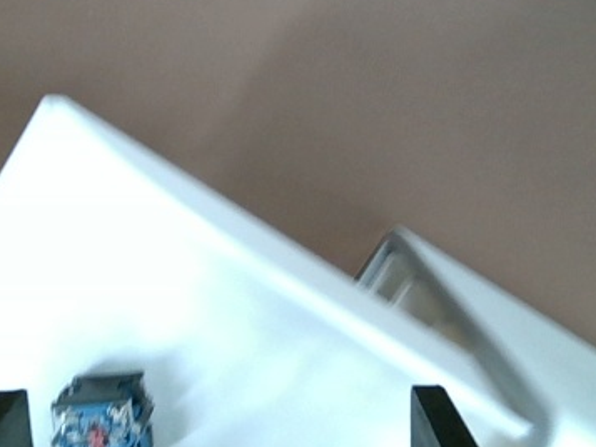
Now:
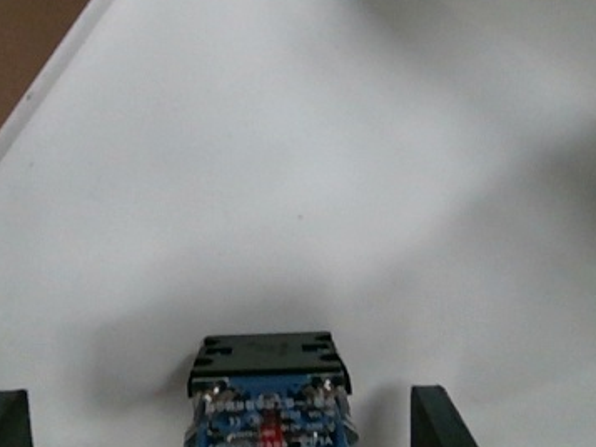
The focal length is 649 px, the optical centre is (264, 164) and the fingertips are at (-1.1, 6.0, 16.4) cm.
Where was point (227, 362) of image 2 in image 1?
[74, 396]
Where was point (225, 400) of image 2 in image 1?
[71, 417]
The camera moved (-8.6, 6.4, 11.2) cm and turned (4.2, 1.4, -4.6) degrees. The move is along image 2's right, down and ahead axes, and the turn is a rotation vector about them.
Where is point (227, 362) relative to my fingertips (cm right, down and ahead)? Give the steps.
Match in image 1: (74, 396)
Lens distortion: small
Without the rotation = (74, 396) rotated by (-4.2, -1.4, 4.6) degrees = (30, 436)
Shift in x = 30 - 227 = -197 px
Pixels from centre = 30 - 264 = -234 px
Depth = (focal length * move right - pixels from centre * move ahead) / shift = (649 * (-8.6) - (-234) * 11.2) / (-197) = (-5581.4 - (-2620.8)) / (-197) = -2960.6 / (-197) = 15.0 cm
Right of the camera = (x - centre x) * depth / focal length = (227 - 264) * 15.0 / 649 = -0.9 cm
Down from the camera = (y - centre y) * depth / focal length = (362 - 164) * 15.0 / 649 = 4.6 cm
Offset = (right, down, depth) - fingertips = (-0.9, 4.6, 15.0) - (-1.1, 6.0, 16.4) = (0.2, -1.4, -1.4) cm
Is that point where the fingertips would close? maybe
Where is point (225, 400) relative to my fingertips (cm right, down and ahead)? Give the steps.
Match in image 1: (71, 417)
Lens distortion: small
Without the rotation = (71, 417) rotated by (-4.2, -1.4, 4.6) degrees = (25, 458)
Shift in x = 25 - 225 = -200 px
Pixels from centre = 25 - 264 = -239 px
Depth = (focal length * move right - pixels from centre * move ahead) / shift = (649 * (-8.6) - (-239) * 11.2) / (-200) = (-5581.4 - (-2676.8)) / (-200) = -2904.6 / (-200) = 14.5 cm
Right of the camera = (x - centre x) * depth / focal length = (225 - 264) * 14.5 / 649 = -0.9 cm
Down from the camera = (y - centre y) * depth / focal length = (400 - 164) * 14.5 / 649 = 5.3 cm
Offset = (right, down, depth) - fingertips = (-0.9, 5.3, 14.5) - (-1.1, 6.0, 16.4) = (0.2, -0.7, -1.9) cm
Is that point where the fingertips would close? yes
